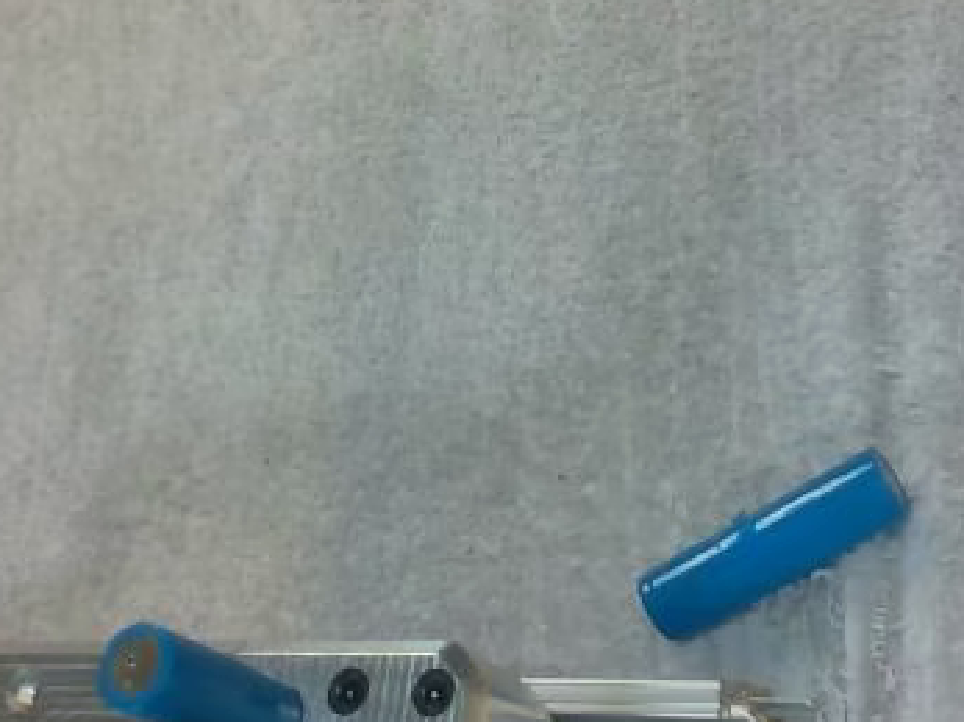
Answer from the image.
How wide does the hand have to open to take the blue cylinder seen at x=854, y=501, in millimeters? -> 17
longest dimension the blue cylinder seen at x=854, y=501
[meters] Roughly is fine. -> 0.07
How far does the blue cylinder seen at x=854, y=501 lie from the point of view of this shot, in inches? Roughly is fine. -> 15
